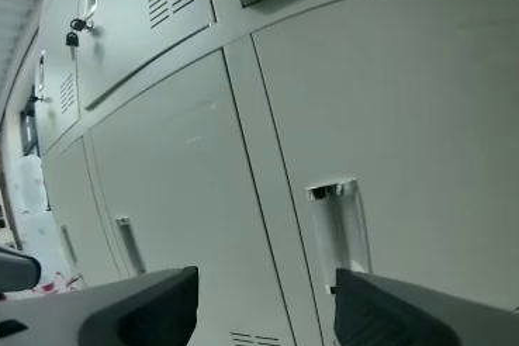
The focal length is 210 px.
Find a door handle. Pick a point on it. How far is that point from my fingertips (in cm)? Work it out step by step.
Where the fingertips would meet: pixel (250, 264), depth ≈ 10.7 cm
Door handle: pixel (336, 204), depth ≈ 17.0 cm
Forward = object depth - fingertip depth = 17.0 - 10.7 = 6.3 cm
Right of the fingertips ≈ 6.8 cm
Down from the fingertips ≈ -2.0 cm
Straight-line distance = √(forward² + right² + down²) = √(6.3² + 6.8² + (-2.0)²) = 9.5 cm
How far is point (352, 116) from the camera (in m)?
0.159
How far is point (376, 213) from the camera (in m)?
0.159
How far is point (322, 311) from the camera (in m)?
0.184
